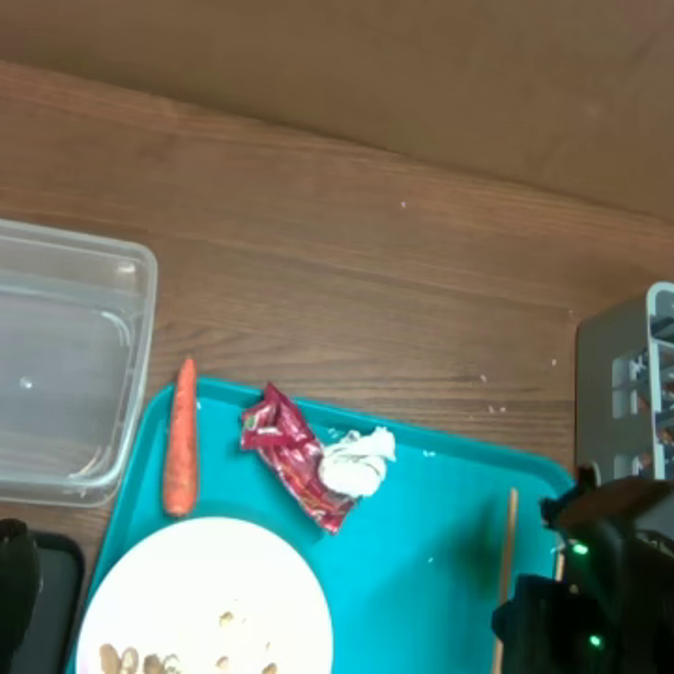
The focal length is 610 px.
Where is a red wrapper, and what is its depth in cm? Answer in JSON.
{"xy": [279, 437], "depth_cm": 50.9}
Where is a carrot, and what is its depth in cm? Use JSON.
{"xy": [180, 485], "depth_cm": 47.8}
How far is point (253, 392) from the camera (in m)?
0.535
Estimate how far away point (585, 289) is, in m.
0.689
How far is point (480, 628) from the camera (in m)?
0.520
